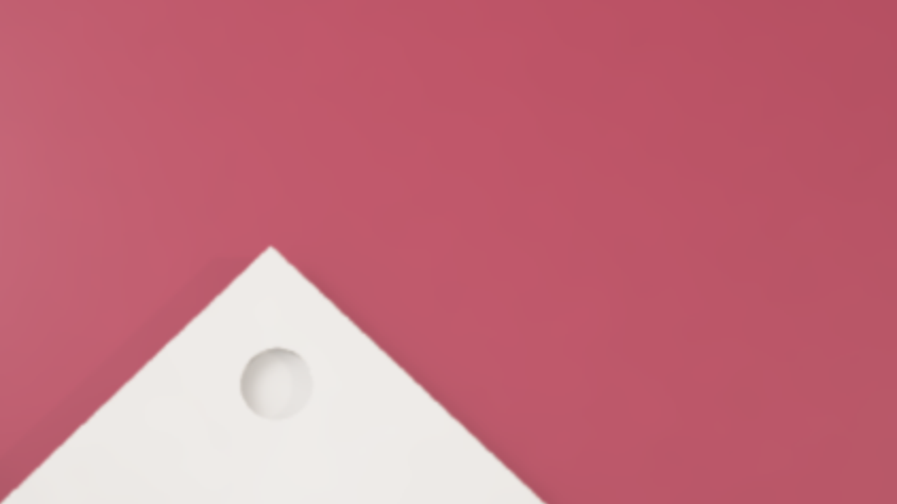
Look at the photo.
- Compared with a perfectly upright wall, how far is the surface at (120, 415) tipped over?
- 90 deg
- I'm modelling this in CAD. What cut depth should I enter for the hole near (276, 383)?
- 4 mm
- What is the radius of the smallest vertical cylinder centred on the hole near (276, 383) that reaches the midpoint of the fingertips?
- 52 mm
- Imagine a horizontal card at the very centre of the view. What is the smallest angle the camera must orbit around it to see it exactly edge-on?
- 71 deg
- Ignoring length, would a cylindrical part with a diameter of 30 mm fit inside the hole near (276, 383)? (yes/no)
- No
